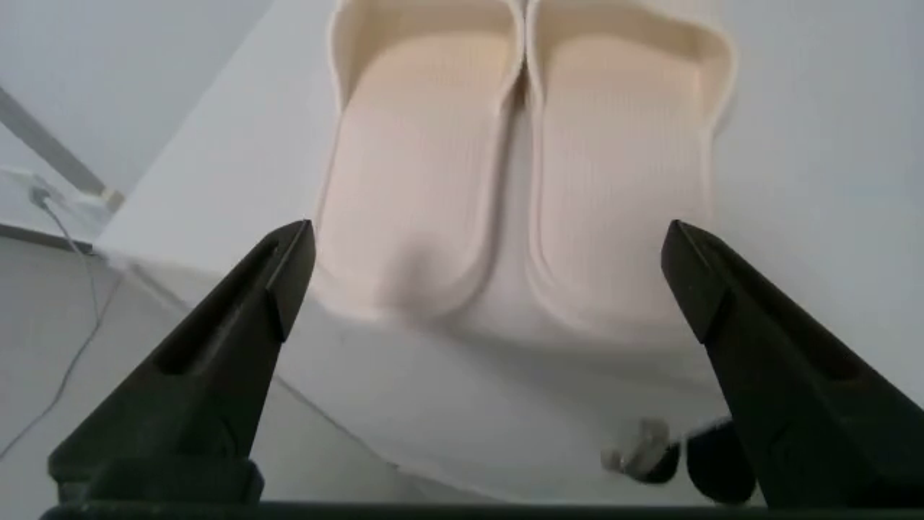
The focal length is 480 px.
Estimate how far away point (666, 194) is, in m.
0.212
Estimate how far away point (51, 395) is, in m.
1.090
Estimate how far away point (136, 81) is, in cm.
61.8
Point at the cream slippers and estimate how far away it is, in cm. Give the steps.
Pixel: (412, 174)
Opposite edges: (336, 145), (709, 174)
Size in pixels = √((709 − 336)² + (174 − 145)²) = 374 px
True size ≈ 17.4 cm
Distance from the camera = focal length × true size ÷ size in pixels = 480 × 17.4 ÷ 374 = 22.3 cm
